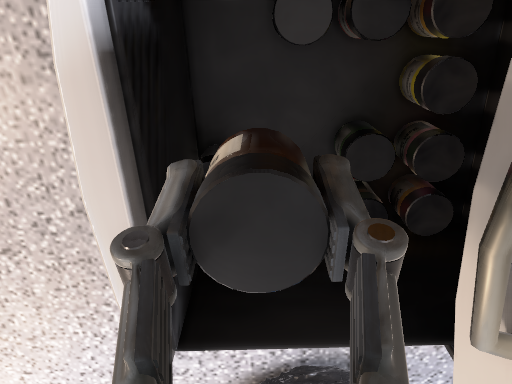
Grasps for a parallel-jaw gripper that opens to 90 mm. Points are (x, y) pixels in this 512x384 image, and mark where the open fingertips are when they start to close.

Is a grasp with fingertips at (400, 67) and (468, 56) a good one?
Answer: Yes

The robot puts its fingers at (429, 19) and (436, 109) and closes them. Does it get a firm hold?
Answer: No

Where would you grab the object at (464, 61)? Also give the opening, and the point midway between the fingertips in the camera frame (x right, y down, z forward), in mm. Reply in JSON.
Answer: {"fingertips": [[386, 96], [481, 74]], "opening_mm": 84, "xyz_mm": [159, -96, 320]}

